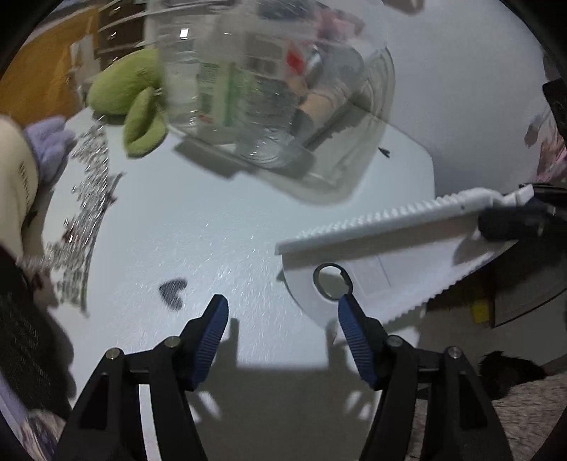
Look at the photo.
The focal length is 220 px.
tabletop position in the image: (213, 226)
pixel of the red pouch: Not in the image
